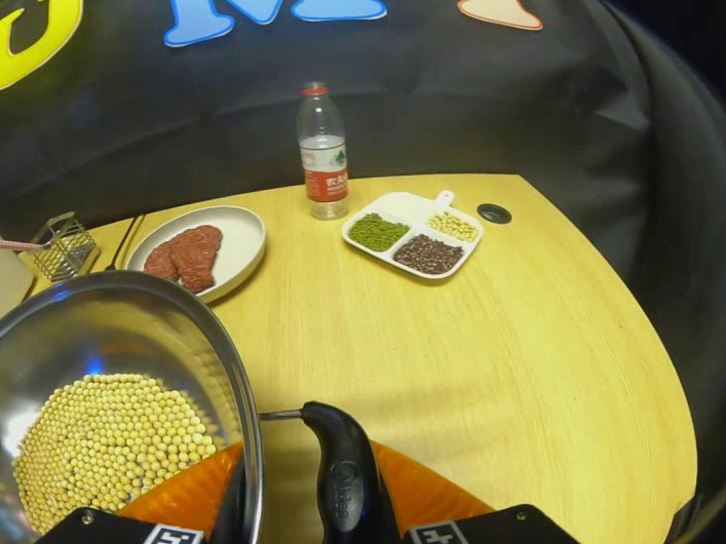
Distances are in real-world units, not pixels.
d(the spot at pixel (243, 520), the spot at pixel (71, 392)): 19.9 centimetres
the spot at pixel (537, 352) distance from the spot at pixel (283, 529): 29.2 centimetres
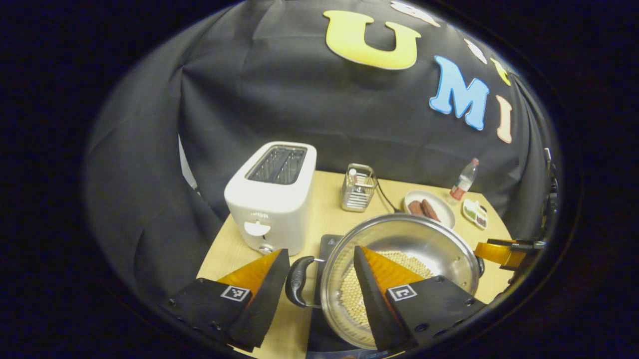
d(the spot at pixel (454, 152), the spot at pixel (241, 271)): 77.5 centimetres
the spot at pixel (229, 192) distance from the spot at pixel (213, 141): 42.2 centimetres
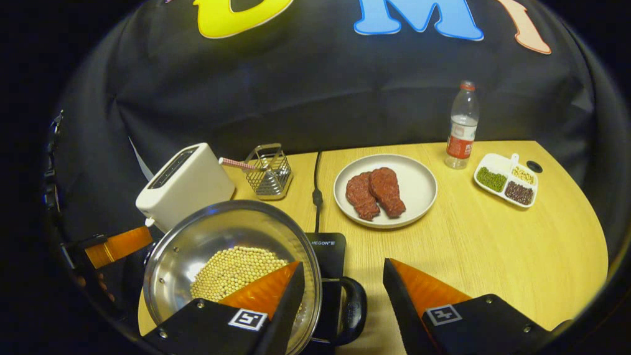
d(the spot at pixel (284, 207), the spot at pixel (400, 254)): 26.3 centimetres
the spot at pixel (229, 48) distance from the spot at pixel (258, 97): 18.7 centimetres
